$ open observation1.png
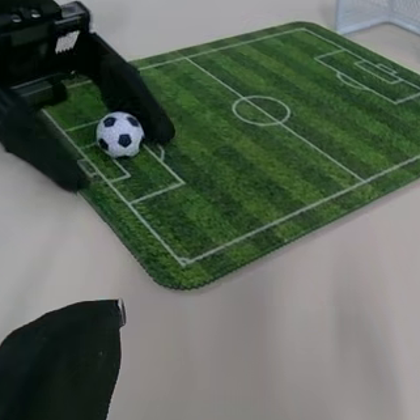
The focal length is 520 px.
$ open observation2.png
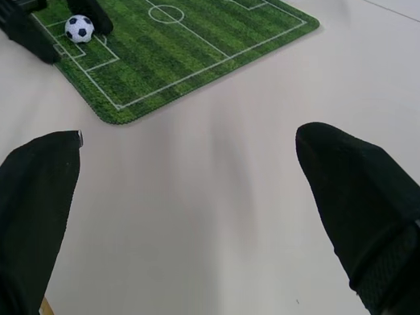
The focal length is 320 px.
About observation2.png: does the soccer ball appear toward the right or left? left
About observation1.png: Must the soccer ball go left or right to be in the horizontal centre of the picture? right
